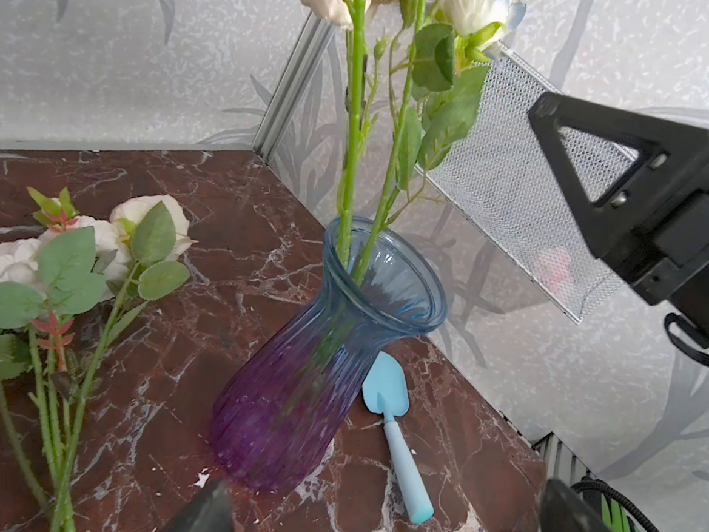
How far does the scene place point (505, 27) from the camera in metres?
0.301

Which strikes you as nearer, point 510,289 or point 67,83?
point 67,83

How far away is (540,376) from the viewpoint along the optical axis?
2.166ft

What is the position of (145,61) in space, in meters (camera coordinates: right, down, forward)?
(-0.273, -0.253, 0.566)

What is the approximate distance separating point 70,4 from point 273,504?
0.522m

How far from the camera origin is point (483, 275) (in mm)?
676

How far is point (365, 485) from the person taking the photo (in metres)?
0.419

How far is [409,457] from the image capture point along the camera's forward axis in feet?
1.449

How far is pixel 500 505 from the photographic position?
1.630 feet

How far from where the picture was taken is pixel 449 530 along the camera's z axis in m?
0.435

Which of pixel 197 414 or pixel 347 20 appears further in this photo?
pixel 197 414

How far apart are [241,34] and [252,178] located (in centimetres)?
20.3

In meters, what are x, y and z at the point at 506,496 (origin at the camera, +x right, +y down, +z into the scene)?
(0.199, 0.280, 0.514)

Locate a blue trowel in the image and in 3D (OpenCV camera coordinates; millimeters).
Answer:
[393, 406], at (51, 163, 505)

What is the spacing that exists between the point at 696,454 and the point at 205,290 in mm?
721

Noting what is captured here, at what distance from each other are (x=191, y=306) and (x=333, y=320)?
0.793 ft

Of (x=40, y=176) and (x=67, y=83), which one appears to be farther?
(x=67, y=83)

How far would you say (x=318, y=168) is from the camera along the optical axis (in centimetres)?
80.1
